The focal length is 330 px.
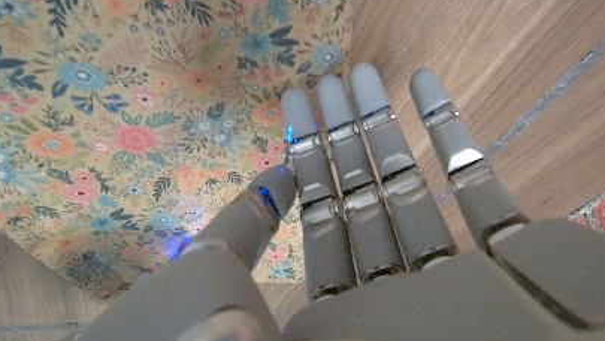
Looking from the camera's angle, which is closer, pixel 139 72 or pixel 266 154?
pixel 139 72

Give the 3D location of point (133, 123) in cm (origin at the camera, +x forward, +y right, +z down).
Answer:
(19.8, -9.2, -2.3)

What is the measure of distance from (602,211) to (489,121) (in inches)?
11.87

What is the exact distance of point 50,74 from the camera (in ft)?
0.557

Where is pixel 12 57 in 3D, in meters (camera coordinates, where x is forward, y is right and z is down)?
(0.161, -0.124, -0.044)

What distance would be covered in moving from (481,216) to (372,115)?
6.3cm

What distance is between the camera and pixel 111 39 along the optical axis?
164mm

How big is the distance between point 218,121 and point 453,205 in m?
0.276

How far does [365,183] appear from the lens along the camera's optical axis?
120mm

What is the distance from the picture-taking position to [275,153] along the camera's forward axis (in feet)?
0.776

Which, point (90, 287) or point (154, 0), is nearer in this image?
point (154, 0)

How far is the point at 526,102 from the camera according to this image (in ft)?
0.864

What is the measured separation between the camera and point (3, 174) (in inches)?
8.02

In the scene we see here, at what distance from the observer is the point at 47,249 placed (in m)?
0.257

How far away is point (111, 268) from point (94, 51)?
7.57 inches

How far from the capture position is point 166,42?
17.0 centimetres

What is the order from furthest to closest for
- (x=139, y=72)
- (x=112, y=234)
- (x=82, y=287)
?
(x=82, y=287) > (x=112, y=234) > (x=139, y=72)

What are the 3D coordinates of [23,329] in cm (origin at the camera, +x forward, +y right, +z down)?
(41.4, -32.5, 17.4)

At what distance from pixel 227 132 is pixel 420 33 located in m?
0.132

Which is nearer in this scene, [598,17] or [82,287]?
[598,17]

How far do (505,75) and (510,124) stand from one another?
2.37 inches

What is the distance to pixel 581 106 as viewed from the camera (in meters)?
0.279

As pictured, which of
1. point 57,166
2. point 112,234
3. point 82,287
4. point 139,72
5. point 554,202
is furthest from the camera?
point 554,202
